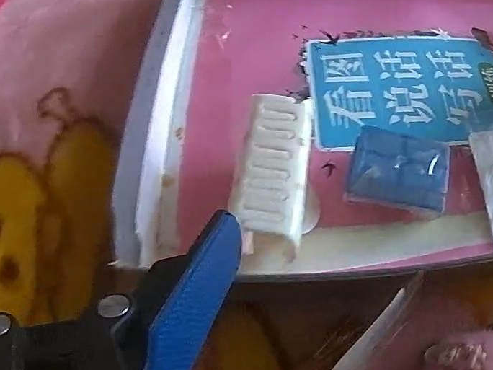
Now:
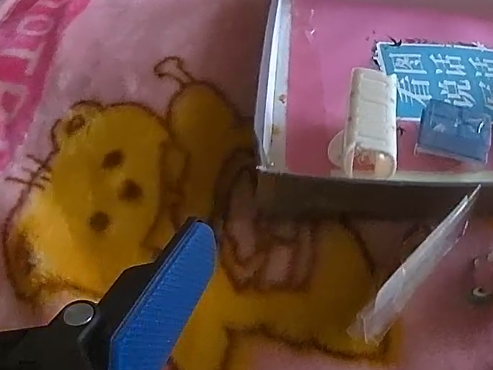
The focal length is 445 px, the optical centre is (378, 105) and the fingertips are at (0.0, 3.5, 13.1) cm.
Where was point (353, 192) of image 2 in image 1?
[241, 287]
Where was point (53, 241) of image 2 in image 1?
out of view
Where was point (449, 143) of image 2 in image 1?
[388, 191]
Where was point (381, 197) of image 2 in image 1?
[283, 289]
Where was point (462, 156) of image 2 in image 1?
[409, 205]
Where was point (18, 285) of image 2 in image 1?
out of view
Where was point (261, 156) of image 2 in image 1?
[119, 244]
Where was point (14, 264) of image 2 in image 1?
out of view
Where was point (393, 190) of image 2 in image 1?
[294, 284]
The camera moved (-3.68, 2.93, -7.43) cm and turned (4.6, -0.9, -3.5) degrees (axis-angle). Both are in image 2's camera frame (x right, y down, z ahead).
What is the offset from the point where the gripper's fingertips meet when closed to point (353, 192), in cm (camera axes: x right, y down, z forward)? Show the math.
In image 1: (241, 287)
Lens distortion: too large to triangulate
Estimated depth ≈ 20.7 cm
Right of the camera = (x - centre x) * depth / focal length = (353 - 378) * 20.7 / 445 = -1.2 cm
Down from the camera = (y - centre y) * depth / focal length = (192 - 105) * 20.7 / 445 = 4.0 cm
Offset = (right, down, depth) - fingertips = (-1.2, 4.0, 20.7) - (0.0, 3.5, 13.1) = (-1.2, 0.5, 7.6) cm
Would the fingertips close on that exact spot? no
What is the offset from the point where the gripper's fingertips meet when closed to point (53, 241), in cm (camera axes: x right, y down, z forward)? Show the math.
In image 1: out of view, so can't triangulate
Estimated depth ≈ 16.6 cm
Right of the camera ≈ -15.8 cm
Down from the camera ≈ 6.6 cm
Offset = (right, down, depth) - fingertips = (-15.8, 6.6, 16.6) - (0.0, 3.5, 13.1) = (-15.8, 3.1, 3.5) cm
Would the fingertips close on that exact spot? no
